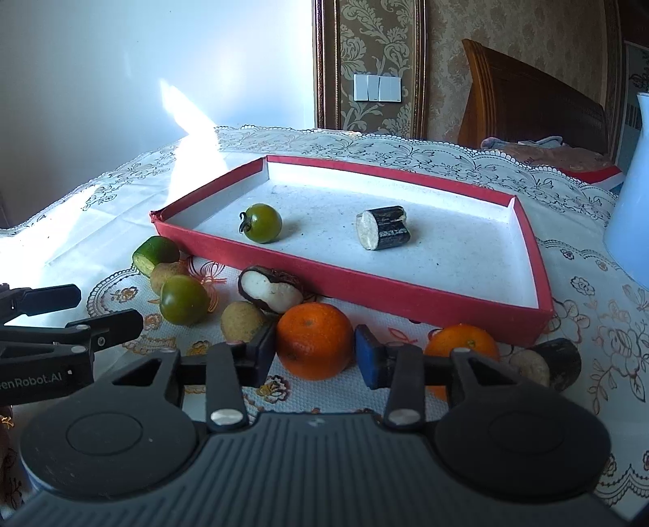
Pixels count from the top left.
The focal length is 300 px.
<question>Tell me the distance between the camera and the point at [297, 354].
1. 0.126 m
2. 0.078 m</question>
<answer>1.</answer>
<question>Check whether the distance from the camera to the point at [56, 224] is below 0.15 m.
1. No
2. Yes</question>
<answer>1.</answer>
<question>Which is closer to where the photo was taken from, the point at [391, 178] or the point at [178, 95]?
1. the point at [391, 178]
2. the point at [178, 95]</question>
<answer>1.</answer>
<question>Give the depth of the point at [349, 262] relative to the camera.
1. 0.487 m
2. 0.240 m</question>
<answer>2.</answer>
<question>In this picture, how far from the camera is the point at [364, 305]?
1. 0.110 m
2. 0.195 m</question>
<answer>2.</answer>
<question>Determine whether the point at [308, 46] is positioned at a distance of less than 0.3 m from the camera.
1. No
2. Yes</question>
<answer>1.</answer>
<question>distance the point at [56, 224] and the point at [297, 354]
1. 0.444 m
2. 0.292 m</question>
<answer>1.</answer>
